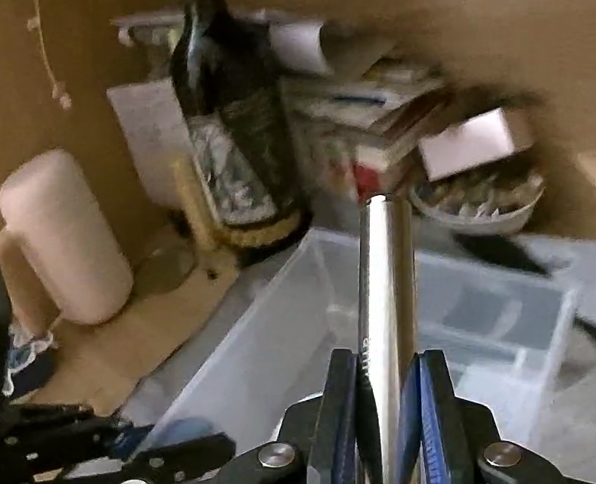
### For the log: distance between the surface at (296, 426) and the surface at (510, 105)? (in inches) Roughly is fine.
Roughly 13 inches in a straight line.

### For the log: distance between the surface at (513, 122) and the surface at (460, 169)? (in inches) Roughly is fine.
Roughly 2 inches in a straight line.

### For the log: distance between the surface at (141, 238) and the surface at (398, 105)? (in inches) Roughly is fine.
Roughly 12 inches in a straight line.

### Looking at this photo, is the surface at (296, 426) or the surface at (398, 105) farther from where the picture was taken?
It would be the surface at (398, 105).

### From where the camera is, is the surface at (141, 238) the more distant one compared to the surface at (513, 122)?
Yes

